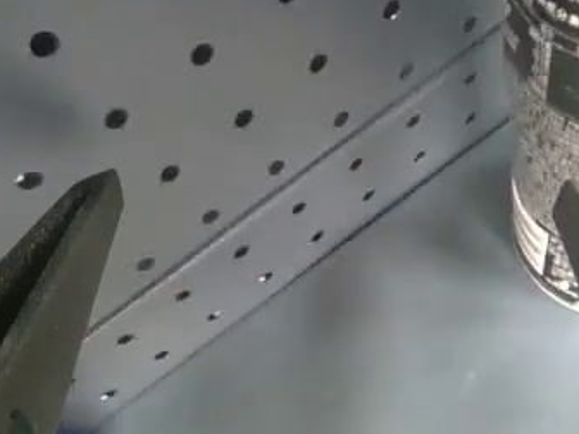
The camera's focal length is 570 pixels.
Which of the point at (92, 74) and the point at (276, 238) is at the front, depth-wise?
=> point at (92, 74)
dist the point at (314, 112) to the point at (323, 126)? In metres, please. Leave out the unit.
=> 0.007
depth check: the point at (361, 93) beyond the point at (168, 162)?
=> Yes.
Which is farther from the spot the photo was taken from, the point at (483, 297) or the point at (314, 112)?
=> point at (483, 297)
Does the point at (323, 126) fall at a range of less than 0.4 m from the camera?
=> Yes.
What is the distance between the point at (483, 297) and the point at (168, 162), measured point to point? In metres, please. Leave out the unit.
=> 0.119
